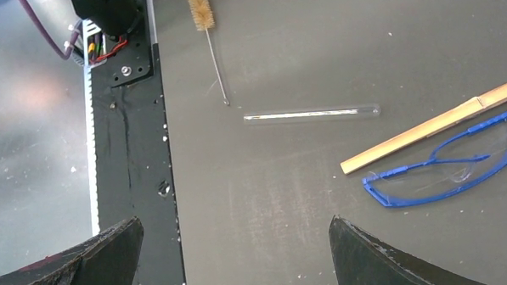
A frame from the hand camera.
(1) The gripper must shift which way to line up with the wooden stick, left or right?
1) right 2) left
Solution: 1
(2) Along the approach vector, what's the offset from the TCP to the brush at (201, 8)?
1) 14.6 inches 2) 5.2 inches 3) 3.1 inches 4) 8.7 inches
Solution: 1
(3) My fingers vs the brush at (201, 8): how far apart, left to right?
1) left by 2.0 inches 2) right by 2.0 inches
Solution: 1
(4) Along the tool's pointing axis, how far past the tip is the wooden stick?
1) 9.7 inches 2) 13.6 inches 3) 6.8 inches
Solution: 3
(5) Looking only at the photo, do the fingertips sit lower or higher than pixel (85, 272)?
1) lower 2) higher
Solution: 2
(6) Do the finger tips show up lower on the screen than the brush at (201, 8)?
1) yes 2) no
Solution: 1
